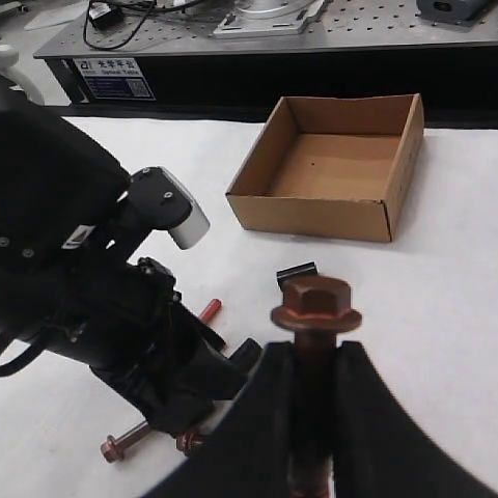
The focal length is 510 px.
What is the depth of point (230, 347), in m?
0.40
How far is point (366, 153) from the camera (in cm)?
51.1
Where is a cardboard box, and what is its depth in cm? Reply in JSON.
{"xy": [337, 166], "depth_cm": 50.7}
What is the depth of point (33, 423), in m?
0.39
